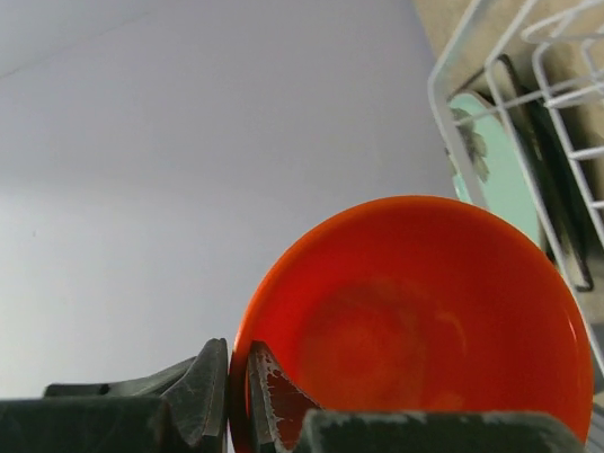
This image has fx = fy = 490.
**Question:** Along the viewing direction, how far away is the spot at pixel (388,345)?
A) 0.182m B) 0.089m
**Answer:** A)

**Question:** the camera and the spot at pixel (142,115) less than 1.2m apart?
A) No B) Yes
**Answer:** B)

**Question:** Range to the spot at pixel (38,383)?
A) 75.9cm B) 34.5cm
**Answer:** A)

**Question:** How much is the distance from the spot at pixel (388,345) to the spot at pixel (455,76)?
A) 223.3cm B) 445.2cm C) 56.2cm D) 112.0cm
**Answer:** C)

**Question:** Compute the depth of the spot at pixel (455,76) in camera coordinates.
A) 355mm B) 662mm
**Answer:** B)

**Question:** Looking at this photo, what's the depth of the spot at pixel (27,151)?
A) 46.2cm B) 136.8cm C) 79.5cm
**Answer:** C)

